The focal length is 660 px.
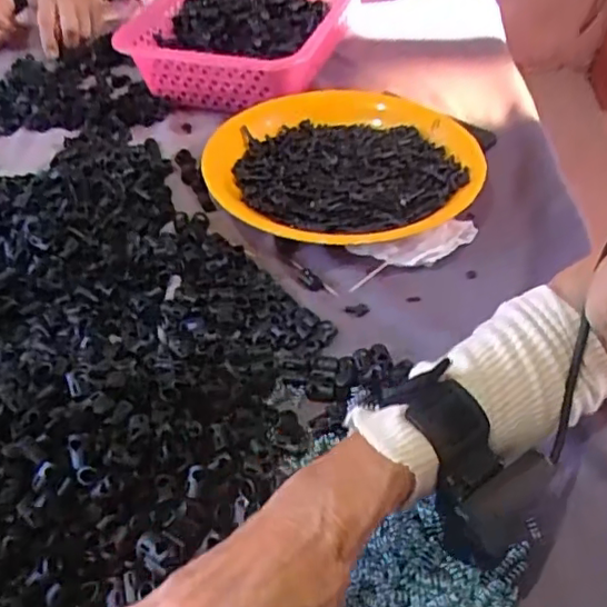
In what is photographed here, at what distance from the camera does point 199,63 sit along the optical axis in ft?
2.298

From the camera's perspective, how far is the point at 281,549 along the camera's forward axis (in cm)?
27.8

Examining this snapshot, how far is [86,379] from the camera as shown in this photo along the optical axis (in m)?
0.426

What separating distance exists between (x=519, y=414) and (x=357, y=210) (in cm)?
26.9

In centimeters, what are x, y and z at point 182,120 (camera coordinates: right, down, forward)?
(-13.0, -19.6, 74.4)

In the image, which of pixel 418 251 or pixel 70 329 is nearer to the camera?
pixel 70 329

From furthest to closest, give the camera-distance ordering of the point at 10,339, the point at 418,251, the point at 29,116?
the point at 29,116, the point at 418,251, the point at 10,339

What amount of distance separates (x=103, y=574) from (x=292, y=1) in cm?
66.7

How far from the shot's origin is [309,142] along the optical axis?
641mm

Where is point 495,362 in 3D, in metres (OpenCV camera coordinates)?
(0.103, 0.032, 0.351)

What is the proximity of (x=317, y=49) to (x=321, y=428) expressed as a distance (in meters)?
0.436

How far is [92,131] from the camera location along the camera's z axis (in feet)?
2.389

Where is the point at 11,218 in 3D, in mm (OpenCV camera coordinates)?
(-241, -69, 566)

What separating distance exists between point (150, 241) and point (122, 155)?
14.8cm

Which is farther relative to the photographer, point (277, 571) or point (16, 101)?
point (16, 101)

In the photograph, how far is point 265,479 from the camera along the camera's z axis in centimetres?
39.1

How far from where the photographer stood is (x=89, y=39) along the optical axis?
2.838 ft

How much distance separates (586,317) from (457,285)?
0.607 feet

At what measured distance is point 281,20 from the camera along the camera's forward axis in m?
0.766

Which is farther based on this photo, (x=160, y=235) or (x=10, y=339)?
(x=160, y=235)

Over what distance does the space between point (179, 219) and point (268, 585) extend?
1.291ft

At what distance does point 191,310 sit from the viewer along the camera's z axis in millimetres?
516

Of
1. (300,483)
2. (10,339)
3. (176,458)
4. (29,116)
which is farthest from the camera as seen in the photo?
(29,116)
